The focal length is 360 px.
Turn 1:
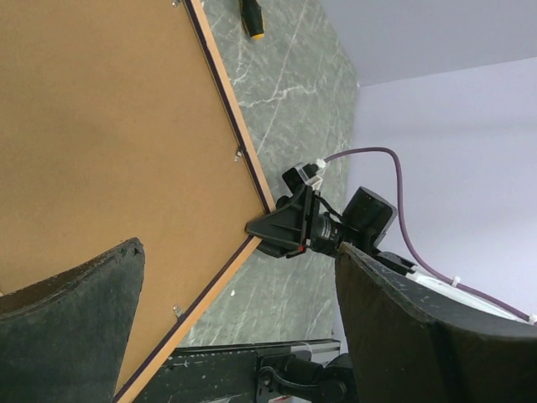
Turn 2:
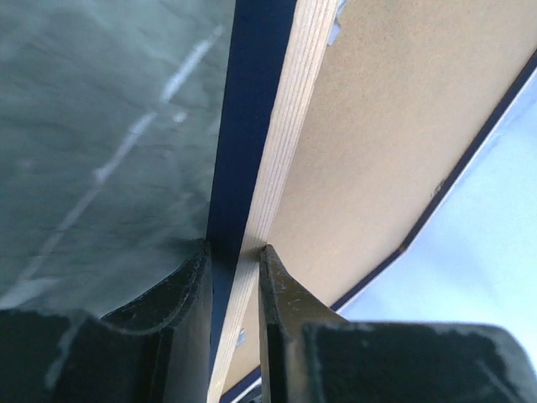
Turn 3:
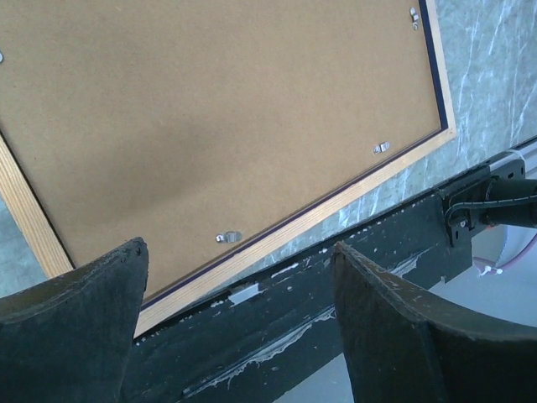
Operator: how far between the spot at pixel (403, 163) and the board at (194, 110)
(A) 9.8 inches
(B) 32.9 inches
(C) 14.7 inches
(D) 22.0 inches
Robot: (A)
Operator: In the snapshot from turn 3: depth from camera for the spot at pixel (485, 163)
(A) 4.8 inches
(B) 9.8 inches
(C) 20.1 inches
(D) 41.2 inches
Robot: (C)
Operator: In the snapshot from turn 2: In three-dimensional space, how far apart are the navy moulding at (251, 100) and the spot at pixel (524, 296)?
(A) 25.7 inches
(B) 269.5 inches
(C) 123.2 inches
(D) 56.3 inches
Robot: (A)
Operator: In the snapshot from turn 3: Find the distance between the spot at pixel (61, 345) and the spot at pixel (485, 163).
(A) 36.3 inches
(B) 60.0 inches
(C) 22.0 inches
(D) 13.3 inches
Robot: (C)
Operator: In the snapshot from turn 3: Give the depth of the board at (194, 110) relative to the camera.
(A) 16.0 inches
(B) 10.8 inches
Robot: (B)
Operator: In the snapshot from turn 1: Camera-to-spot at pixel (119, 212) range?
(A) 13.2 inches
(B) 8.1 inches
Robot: (A)
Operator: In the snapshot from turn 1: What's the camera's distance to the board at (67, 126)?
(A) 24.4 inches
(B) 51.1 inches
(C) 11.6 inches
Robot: (C)
